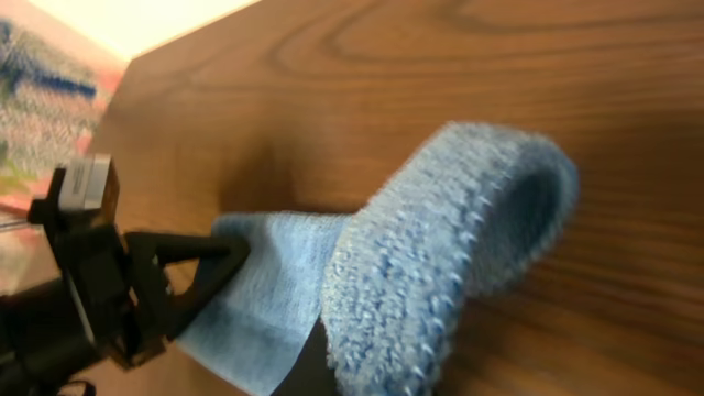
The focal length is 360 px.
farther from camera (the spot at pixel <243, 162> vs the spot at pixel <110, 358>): the spot at pixel <243, 162>
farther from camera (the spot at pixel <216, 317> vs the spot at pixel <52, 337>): the spot at pixel <216, 317>
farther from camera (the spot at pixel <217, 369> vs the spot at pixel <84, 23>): the spot at pixel <84, 23>
